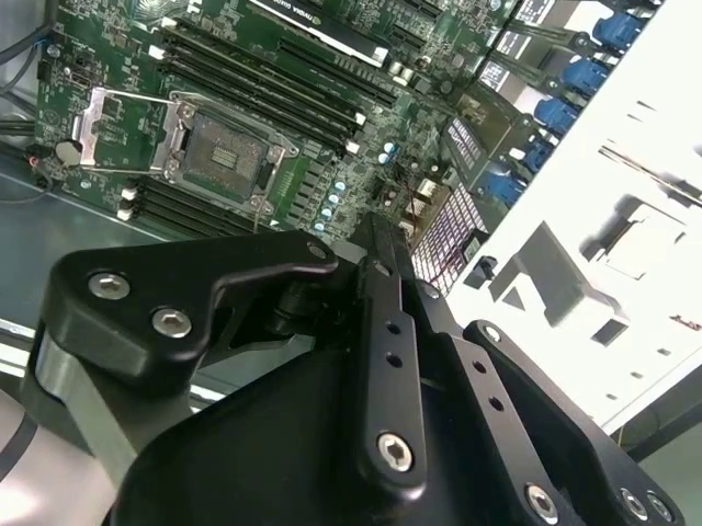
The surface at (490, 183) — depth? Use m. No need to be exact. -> 0.23m.
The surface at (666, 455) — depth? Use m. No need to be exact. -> 1.79m.
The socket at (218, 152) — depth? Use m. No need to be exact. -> 0.34m.
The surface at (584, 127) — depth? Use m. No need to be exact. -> 0.18m.
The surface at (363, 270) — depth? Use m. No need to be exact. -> 0.12m.
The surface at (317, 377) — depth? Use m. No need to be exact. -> 0.08m.
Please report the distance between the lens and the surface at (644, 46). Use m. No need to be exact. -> 0.16m.
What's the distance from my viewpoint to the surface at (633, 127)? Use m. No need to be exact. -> 0.33m.
